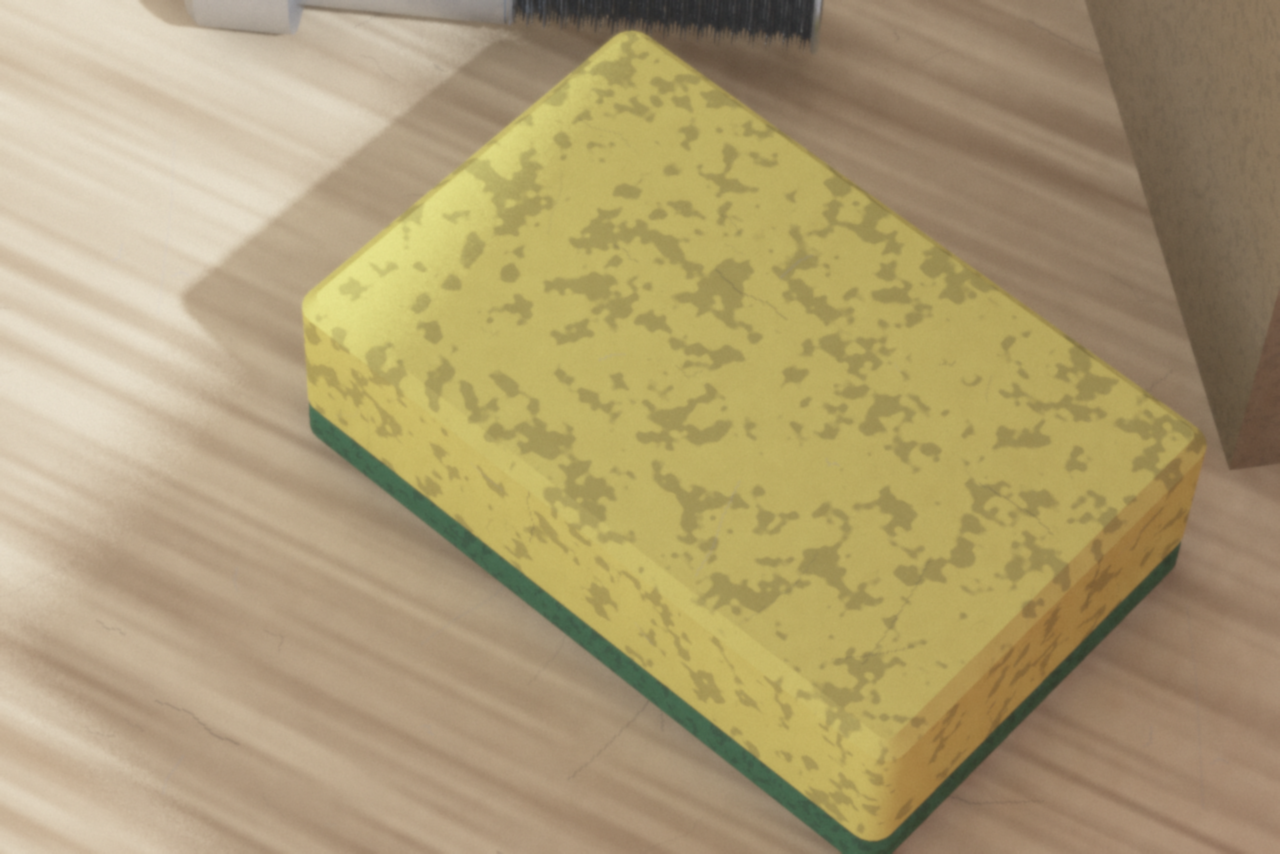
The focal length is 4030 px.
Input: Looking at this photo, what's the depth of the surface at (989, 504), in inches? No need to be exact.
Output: 21 inches.
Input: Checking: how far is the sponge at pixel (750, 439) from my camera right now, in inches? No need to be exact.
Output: 21 inches.
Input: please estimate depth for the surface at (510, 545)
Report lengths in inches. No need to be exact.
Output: 21 inches.
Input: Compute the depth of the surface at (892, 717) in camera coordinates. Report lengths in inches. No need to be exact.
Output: 20 inches.
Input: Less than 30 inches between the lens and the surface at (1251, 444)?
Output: Yes.
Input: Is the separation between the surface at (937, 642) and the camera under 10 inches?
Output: No.
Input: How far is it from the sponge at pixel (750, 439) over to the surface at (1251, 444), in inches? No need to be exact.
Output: 3 inches.
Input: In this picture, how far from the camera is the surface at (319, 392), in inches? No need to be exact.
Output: 22 inches.
